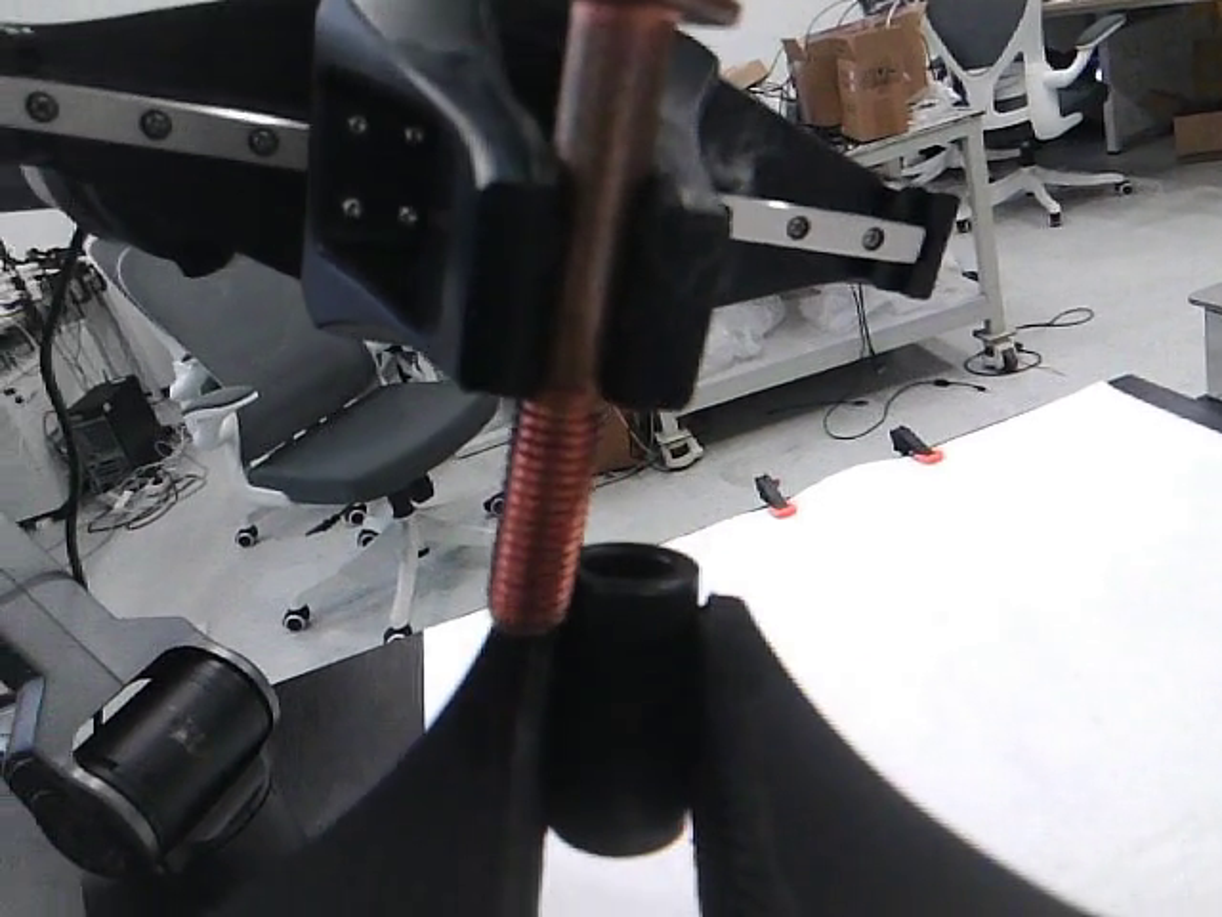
I'm curious how long the black sleeve is.
36 millimetres or so.

Not the length, the width: how wide is the black sleeve?
Close to 17 millimetres.

From where this photo was taken, how far away is the black sleeve?
Its depth is about 106 millimetres.

